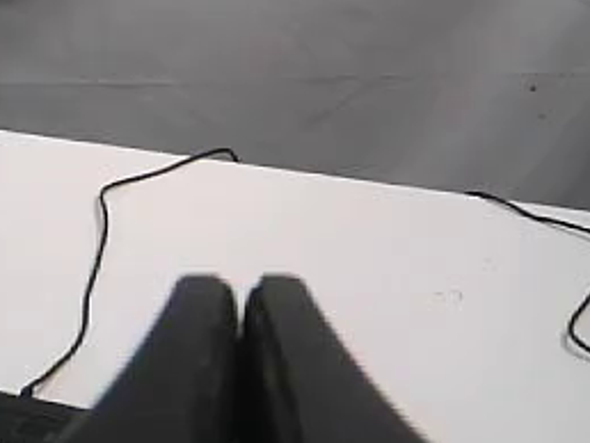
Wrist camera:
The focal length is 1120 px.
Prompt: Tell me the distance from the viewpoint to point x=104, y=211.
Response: 0.66 m

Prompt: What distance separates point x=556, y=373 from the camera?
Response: 0.54 m

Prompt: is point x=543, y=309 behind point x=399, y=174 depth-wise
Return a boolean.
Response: false

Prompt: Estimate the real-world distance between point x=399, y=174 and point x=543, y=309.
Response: 0.74 m

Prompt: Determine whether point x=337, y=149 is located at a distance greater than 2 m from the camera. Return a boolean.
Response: false

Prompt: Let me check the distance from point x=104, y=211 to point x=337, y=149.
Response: 0.69 m

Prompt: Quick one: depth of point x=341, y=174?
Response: 1.33 m

